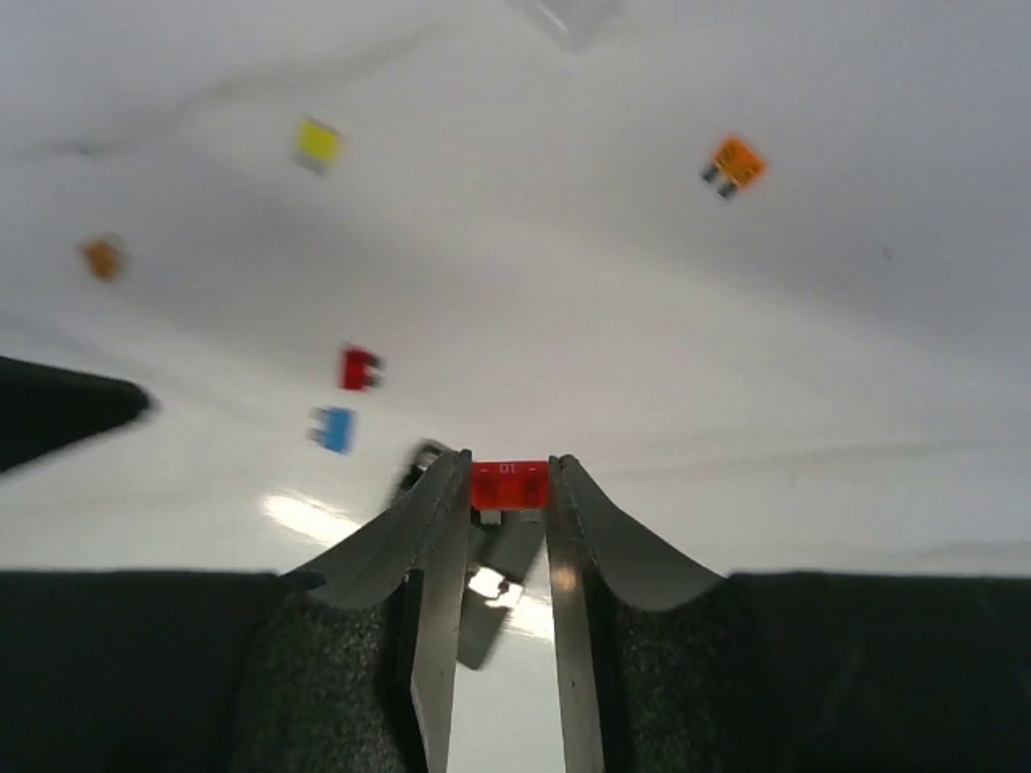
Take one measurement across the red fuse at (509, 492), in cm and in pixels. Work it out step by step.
Physical size ≈ 1.1 cm
Edges: (509, 462), (509, 509)
Size in the image = 509 - 462 = 47 px
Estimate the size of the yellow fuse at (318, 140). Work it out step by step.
Physical size ≈ 2.0 cm
Edges: (306, 166), (326, 126)
Size in the image = √((326 - 306)² + (166 - 126)²) = 45 px
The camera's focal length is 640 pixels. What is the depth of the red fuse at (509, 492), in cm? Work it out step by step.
Distance from the camera = focal length × physical size / size in the image = 640 × 1.1 / 47 = 15.0 cm
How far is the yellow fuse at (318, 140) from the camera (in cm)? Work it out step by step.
Distance from the camera = focal length × physical size / size in the image = 640 × 2.0 / 45 = 28.4 cm
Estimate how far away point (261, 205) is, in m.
0.296
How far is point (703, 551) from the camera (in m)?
0.269
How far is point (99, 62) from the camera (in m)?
0.308
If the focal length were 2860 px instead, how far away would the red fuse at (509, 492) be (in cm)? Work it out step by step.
Distance from the camera = focal length × physical size / size in the image = 2860 × 1.1 / 47 = 66.9 cm
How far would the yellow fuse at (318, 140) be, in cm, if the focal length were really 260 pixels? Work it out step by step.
Distance from the camera = focal length × physical size / size in the image = 260 × 2.0 / 45 = 11.6 cm
